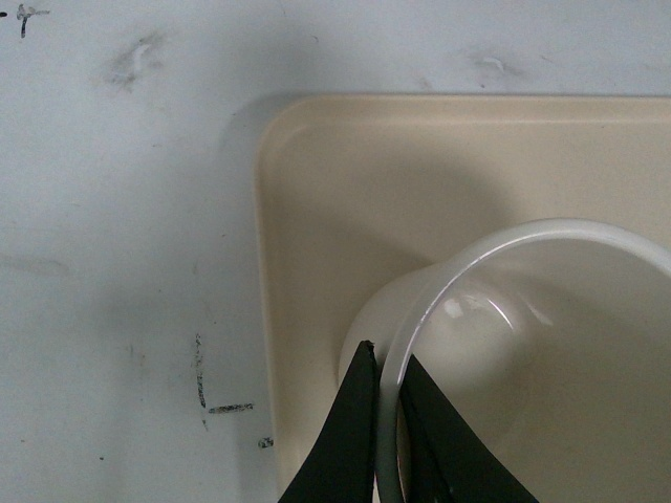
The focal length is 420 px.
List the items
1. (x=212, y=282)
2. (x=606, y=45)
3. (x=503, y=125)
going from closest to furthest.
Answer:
(x=212, y=282) → (x=503, y=125) → (x=606, y=45)

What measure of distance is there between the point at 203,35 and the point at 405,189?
114 mm

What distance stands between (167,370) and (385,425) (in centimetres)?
10.5

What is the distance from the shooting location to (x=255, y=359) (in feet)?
0.534

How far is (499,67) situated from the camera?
21.3 cm

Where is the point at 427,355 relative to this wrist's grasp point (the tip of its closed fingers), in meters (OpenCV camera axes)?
(0.027, 0.017, 0.060)

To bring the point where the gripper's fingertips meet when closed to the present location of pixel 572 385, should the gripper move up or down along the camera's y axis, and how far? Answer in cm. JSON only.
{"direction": "down", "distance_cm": 2.3}

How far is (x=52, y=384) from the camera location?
0.487 feet

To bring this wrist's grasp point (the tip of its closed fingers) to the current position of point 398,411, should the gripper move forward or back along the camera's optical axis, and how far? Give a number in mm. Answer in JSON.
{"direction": "back", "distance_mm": 20}

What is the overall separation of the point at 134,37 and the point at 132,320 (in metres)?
0.122

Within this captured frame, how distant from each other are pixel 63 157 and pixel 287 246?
0.095 metres

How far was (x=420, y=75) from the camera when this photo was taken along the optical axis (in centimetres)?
20.3

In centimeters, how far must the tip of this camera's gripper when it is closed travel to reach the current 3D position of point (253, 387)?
7.7

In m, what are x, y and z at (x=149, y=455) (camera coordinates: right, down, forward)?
(-0.067, 0.071, 0.150)

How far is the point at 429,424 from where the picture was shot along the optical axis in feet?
0.236

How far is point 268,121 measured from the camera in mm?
183

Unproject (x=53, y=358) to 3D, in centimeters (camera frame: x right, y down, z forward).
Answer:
(-10.2, 3.7, 15.0)

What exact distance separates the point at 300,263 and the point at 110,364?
0.080 m

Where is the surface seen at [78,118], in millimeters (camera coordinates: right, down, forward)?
(-105, -56, 168)

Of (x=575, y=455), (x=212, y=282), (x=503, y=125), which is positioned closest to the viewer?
(x=575, y=455)

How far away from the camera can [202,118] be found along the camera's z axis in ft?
0.584

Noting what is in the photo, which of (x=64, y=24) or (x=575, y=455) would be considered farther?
(x=64, y=24)

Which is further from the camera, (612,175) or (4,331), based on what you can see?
(612,175)

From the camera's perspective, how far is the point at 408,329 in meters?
0.086

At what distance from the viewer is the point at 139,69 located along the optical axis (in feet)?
0.582

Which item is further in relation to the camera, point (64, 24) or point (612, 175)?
point (612, 175)

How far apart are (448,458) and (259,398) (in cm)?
10.9
